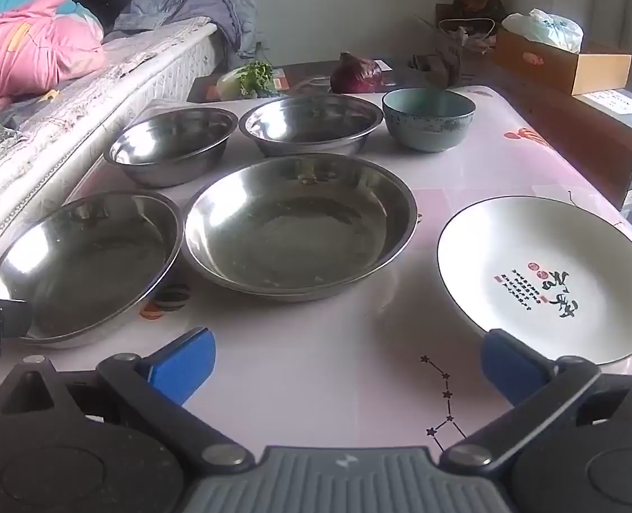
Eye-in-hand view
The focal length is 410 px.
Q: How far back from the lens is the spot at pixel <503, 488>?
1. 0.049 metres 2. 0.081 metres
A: 1.
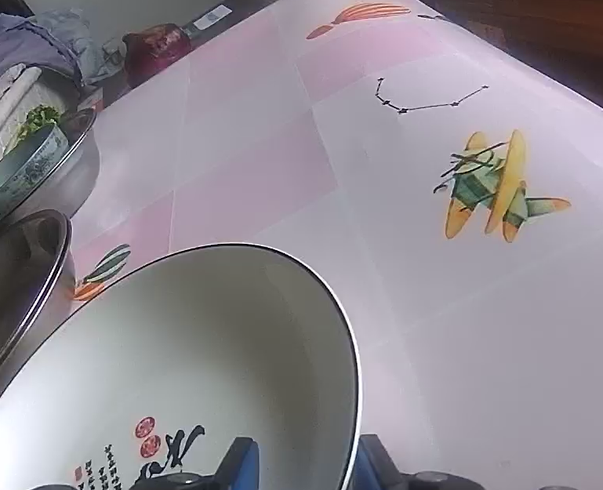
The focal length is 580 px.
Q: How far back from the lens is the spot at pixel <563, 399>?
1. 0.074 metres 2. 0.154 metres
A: 2.
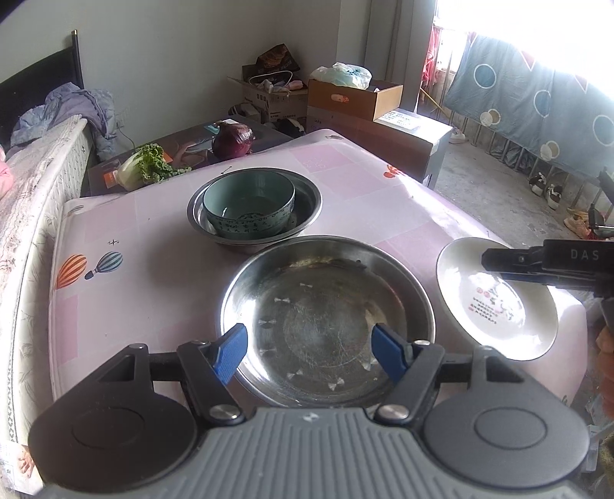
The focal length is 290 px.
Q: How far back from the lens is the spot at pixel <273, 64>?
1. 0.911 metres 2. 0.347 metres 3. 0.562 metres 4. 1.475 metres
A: 4.
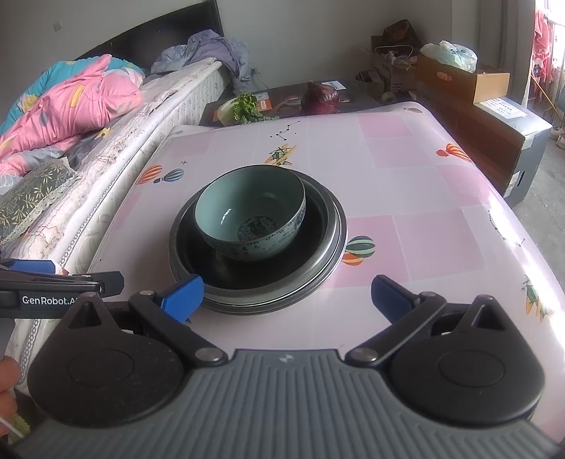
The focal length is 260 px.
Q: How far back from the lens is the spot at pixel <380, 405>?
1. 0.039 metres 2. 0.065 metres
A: 1.
